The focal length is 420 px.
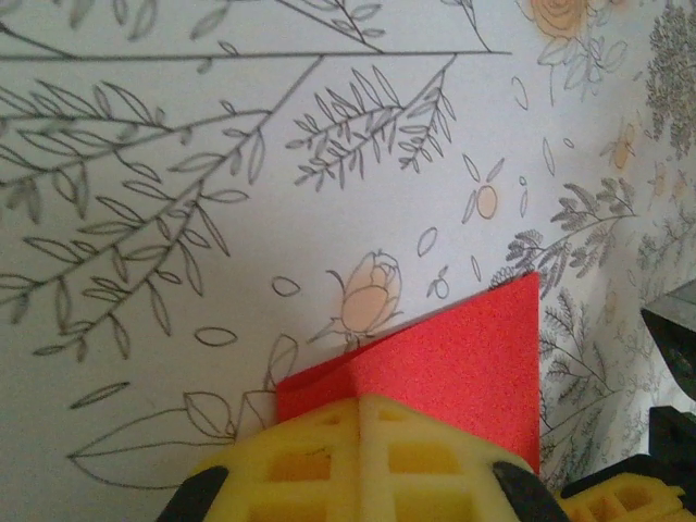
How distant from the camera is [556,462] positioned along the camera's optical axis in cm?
16.2

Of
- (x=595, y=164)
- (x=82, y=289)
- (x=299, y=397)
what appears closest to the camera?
(x=82, y=289)

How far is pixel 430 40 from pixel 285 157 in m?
0.05

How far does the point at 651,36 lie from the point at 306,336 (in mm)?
192

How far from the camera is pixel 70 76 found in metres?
0.06

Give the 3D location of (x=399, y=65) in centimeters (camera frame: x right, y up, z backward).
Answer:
(1.1, 4.3, -9.3)

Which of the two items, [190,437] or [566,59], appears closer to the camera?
[190,437]

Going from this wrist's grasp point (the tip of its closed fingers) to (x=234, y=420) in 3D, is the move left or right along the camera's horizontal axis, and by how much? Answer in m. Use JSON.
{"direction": "left", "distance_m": 0.024}

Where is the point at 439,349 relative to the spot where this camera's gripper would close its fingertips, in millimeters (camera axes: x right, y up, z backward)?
(21, 12, -16)

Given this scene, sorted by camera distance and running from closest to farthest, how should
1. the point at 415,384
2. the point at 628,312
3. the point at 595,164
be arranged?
the point at 415,384 < the point at 595,164 < the point at 628,312

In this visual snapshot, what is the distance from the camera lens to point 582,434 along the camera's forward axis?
0.572 ft

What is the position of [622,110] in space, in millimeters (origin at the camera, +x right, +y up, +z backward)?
(106, 59, -164)

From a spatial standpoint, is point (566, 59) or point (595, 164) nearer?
point (566, 59)

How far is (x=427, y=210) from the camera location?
10.3 centimetres

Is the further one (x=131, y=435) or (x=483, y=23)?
(x=483, y=23)

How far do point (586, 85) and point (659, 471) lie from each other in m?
0.14

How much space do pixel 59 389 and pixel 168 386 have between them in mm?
15

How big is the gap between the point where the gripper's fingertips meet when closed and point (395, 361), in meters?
0.01

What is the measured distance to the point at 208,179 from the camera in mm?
70

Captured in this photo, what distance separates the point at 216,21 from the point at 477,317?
0.306 feet

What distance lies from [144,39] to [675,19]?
0.745ft

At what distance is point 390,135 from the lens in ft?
0.31

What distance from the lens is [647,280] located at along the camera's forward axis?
20.1 cm

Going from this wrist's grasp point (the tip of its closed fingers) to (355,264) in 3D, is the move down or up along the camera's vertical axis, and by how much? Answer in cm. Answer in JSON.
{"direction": "up", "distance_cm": 3.4}

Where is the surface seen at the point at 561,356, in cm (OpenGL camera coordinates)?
(7.7, -3.5, -15.5)

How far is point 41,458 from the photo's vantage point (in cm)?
6.0

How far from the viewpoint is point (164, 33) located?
0.06 metres
